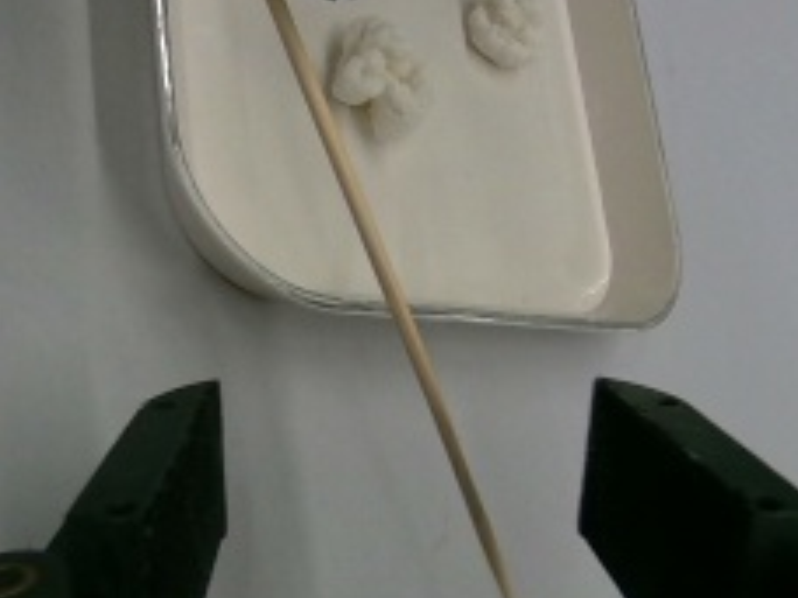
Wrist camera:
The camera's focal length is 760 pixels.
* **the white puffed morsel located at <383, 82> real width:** 22 mm
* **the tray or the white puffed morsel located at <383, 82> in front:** The white puffed morsel
